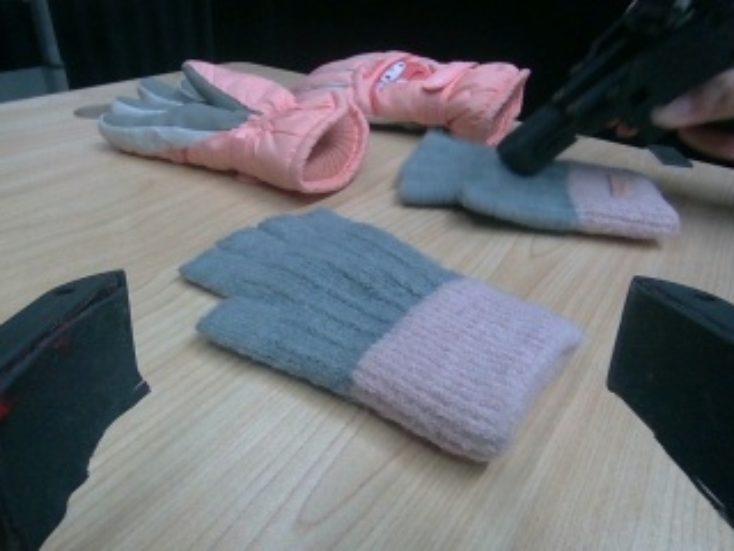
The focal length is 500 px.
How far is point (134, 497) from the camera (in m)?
0.139
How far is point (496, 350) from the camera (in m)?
0.167
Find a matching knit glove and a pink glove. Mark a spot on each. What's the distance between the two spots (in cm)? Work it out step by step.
Matching knit glove: at (581, 198), depth: about 28.9 cm
Pink glove: at (459, 97), depth: about 37.5 cm
Difference across the image: about 10.1 cm
Depth difference = 37.5 - 28.9 = 8.6 cm
Total distance = sqrt(difference across the image^2 + depth difference^2) = sqrt(10.1^2 + 8.6^2) = 13.3 cm
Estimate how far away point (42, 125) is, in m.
0.411
